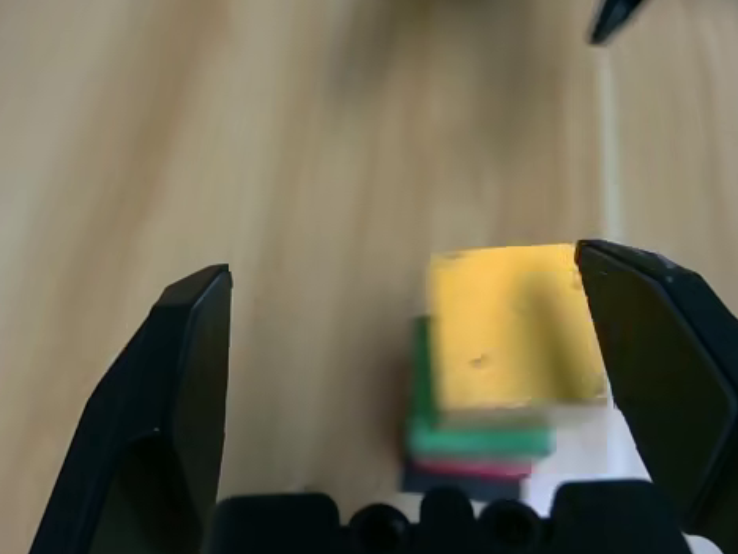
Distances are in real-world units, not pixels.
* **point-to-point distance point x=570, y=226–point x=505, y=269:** 123mm.
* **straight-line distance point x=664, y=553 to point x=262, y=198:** 268mm.
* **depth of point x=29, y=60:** 343mm.
